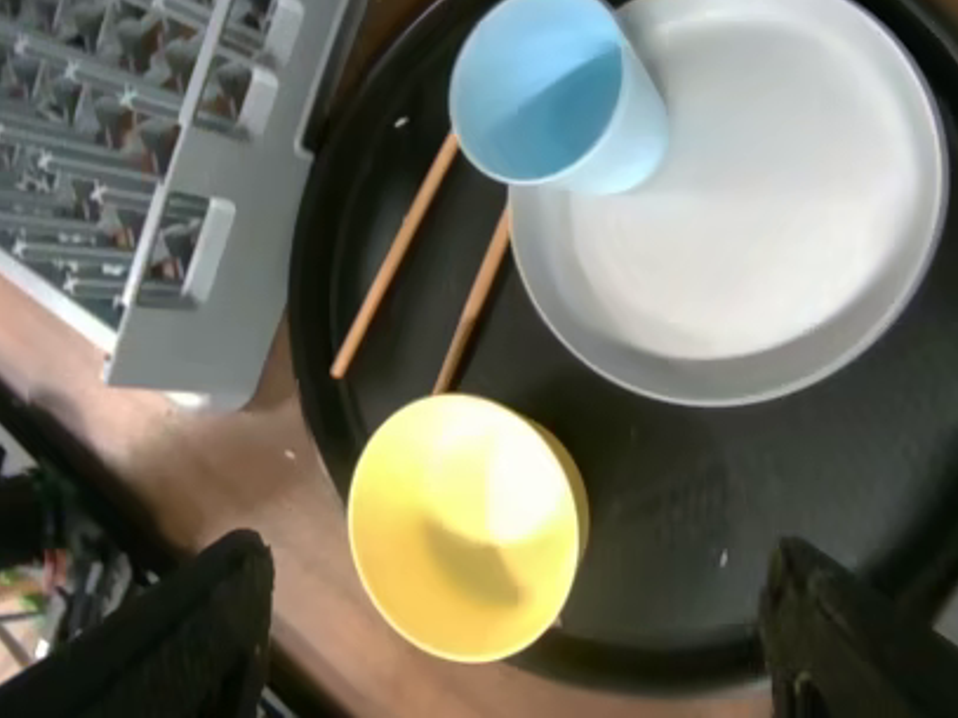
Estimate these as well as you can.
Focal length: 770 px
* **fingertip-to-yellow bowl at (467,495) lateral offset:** 2.4 centimeters to the left
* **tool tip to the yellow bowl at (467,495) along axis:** 24.1 centimeters
